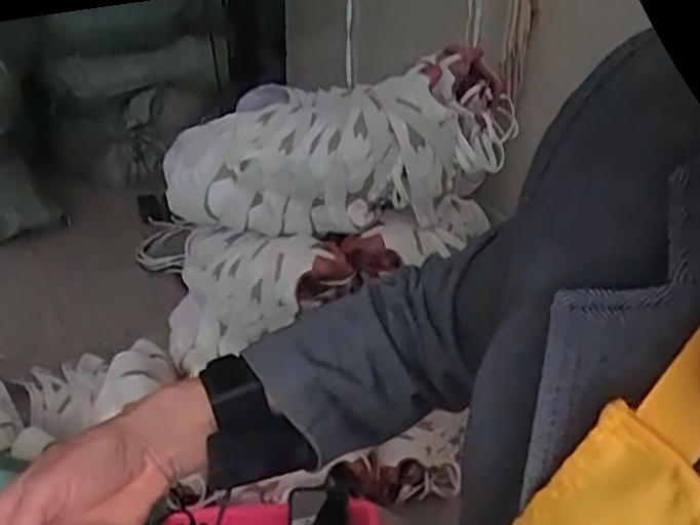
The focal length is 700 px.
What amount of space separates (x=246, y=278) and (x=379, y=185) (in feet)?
0.624

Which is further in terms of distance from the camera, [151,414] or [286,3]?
[286,3]

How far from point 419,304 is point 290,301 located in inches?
13.63

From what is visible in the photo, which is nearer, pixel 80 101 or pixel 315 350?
pixel 315 350

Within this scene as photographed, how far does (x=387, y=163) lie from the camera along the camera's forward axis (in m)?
0.737

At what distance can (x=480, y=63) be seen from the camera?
79.2 cm

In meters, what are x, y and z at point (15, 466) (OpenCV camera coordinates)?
(-0.366, 0.223, 0.771)

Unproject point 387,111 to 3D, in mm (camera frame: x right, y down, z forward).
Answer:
(38, -155, 723)

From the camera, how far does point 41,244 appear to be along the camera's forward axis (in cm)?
114.0

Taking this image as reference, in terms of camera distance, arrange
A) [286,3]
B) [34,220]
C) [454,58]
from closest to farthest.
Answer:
[454,58], [34,220], [286,3]

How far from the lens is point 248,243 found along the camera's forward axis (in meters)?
0.816

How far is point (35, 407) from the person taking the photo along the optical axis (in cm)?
98.6

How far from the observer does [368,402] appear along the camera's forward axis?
1.488 ft

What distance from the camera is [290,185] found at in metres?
0.767

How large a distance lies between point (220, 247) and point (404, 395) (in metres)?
0.432

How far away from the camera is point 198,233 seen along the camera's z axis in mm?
869

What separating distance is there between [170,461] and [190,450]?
0.014m

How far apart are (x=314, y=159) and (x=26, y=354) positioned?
782mm

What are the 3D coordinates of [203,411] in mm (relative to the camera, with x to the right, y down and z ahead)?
(-96, 98, 461)

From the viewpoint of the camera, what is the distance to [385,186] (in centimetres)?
75.6

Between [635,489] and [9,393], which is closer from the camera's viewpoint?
[635,489]

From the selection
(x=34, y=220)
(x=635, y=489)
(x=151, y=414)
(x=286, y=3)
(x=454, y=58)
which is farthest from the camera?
(x=286, y=3)

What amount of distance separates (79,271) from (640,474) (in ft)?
3.855
